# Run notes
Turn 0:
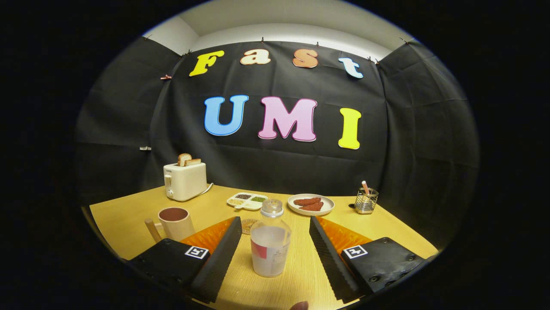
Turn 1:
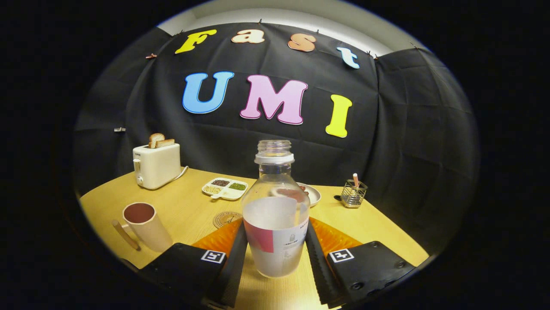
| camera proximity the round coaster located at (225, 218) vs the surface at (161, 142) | The round coaster located at (225, 218) |
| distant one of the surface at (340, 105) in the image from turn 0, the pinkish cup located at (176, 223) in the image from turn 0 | The surface at (340, 105) in the image from turn 0 |
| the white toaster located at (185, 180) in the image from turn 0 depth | 481mm |
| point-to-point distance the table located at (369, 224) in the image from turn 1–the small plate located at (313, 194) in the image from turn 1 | 257mm |
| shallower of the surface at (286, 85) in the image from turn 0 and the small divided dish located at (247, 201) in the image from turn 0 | The small divided dish located at (247, 201) in the image from turn 0 |
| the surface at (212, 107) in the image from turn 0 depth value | 834mm |
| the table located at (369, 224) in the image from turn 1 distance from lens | 330mm |
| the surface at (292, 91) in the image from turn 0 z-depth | 792mm |
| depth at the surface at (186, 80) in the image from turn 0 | 840mm |
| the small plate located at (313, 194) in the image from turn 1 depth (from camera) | 522mm |
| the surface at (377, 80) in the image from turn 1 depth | 712mm |
